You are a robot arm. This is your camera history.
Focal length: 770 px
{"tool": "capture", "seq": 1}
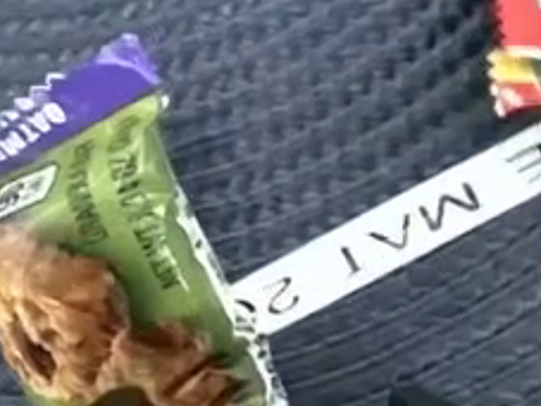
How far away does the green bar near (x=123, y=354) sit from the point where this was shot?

roughly 9.6 centimeters

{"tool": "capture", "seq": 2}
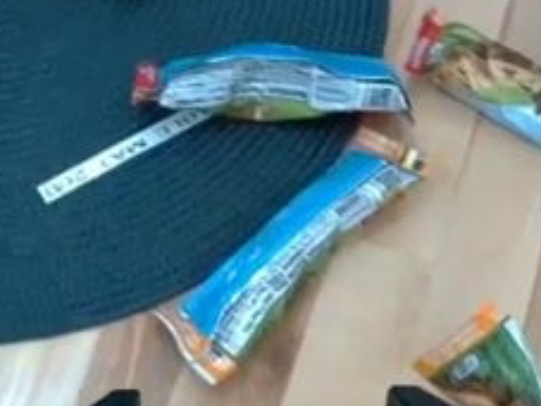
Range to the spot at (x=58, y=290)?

roughly 31.9 centimeters

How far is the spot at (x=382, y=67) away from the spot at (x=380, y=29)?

roughly 4.5 centimeters

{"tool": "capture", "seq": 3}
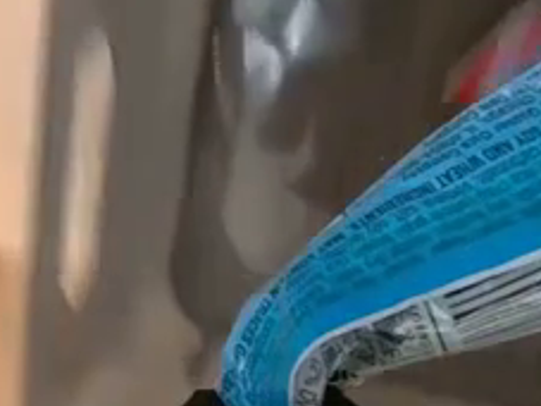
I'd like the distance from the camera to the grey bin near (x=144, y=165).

roughly 22.6 centimeters

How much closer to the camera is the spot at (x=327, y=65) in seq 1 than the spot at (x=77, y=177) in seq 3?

10.8 centimeters

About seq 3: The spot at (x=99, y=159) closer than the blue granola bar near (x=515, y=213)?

no

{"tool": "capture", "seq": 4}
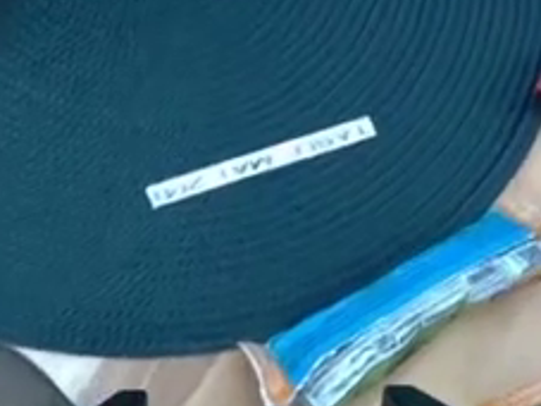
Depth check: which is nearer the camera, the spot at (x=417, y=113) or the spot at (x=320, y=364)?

the spot at (x=320, y=364)

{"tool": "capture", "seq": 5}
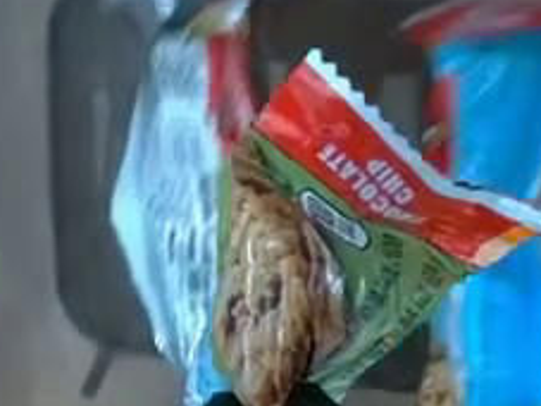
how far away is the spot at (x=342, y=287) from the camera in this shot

roughly 11.0 centimeters

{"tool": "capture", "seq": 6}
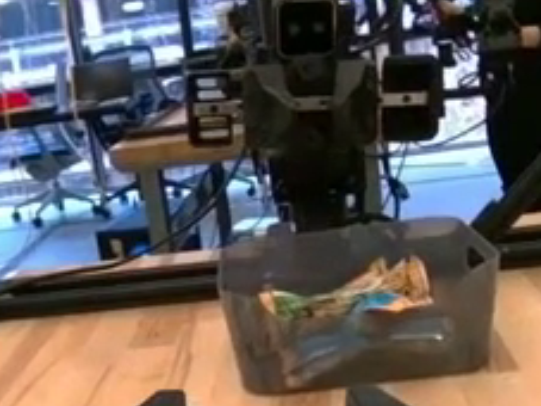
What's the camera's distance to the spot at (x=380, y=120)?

roughly 59.1 centimeters

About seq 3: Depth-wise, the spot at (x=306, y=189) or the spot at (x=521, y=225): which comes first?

the spot at (x=521, y=225)

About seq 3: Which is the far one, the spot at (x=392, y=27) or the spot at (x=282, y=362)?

the spot at (x=392, y=27)

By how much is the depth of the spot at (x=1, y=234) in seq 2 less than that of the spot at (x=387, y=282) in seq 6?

26.8 centimeters

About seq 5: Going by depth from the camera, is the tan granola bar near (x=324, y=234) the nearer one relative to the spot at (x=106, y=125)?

yes

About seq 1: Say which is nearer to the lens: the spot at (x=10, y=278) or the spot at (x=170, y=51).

the spot at (x=10, y=278)

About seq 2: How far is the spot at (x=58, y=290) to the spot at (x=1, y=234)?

roughly 3.6 centimeters

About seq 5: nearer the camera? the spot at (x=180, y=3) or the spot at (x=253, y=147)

the spot at (x=253, y=147)

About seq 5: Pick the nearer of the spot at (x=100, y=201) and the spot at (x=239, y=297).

the spot at (x=239, y=297)

